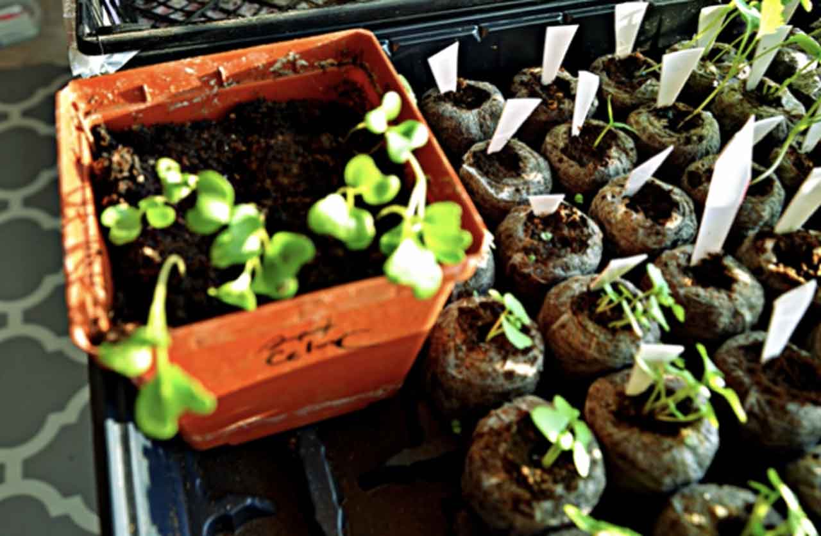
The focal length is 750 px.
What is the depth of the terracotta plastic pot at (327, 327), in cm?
21.9
